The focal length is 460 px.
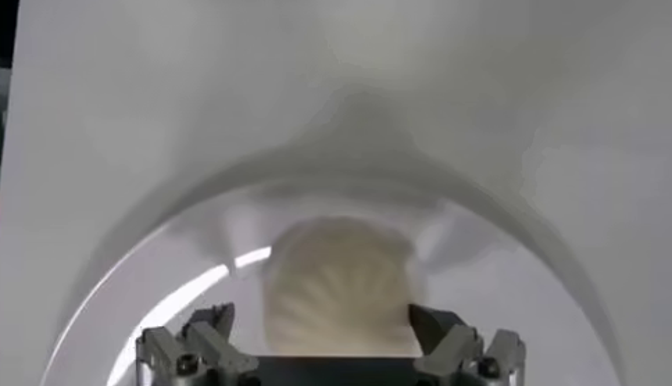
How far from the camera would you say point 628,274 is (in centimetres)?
27.0

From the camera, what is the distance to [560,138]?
10.67 inches

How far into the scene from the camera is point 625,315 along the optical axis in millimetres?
269

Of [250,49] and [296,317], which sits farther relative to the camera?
[250,49]

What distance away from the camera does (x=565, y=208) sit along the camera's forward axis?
0.884 ft

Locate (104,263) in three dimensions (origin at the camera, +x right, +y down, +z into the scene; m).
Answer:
(-0.133, 0.040, 0.251)

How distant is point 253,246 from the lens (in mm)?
240

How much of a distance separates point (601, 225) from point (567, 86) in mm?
82

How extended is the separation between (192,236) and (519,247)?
16.7 cm

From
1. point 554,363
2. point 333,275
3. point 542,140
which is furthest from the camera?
point 542,140

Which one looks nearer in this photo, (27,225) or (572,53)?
(27,225)

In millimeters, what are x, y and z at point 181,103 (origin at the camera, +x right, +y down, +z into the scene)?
(-90, -52, 258)

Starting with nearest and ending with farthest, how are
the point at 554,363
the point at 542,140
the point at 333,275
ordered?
1. the point at 333,275
2. the point at 554,363
3. the point at 542,140

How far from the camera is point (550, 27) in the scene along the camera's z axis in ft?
0.898

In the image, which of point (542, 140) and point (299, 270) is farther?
point (542, 140)

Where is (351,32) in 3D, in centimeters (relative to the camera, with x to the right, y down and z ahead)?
(0.9, -9.2, 26.6)

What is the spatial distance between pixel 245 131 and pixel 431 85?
0.361ft

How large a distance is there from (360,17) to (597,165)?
161 mm

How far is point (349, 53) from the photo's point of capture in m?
0.266

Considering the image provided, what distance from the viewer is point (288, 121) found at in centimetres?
26.1

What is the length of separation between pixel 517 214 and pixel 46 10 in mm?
299

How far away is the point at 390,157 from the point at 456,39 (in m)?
0.078

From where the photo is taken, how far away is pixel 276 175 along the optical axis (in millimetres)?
259
